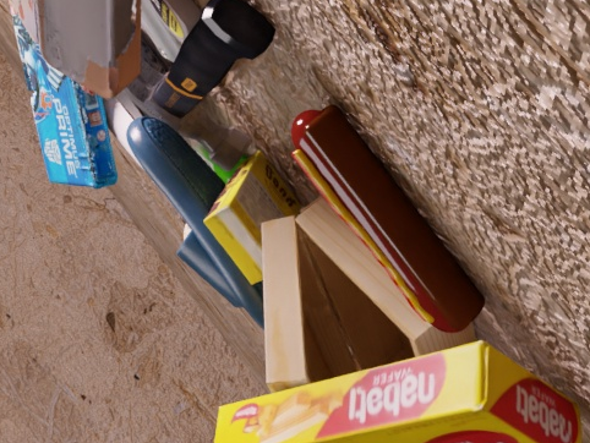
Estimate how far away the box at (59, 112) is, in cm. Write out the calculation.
Opposite edges: (20, 18), (54, 183)
True span ≈ 18.2 cm
Span in pixels = √((54 − 20)² + (183 − 18)²) = 168 px
Focal length ≈ 1120 px
Depth = focal length × true span / span in pixels = 1120 × 18.2 / 168 = 121.3 cm
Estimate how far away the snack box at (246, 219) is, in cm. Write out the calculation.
Opposite edges: (258, 151), (251, 284)
True span ≈ 10.4 cm
Span in pixels = √((258 − 251)² + (284 − 151)²) = 133 px
Depth = focal length × true span / span in pixels = 1120 × 10.4 / 133 = 87.6 cm
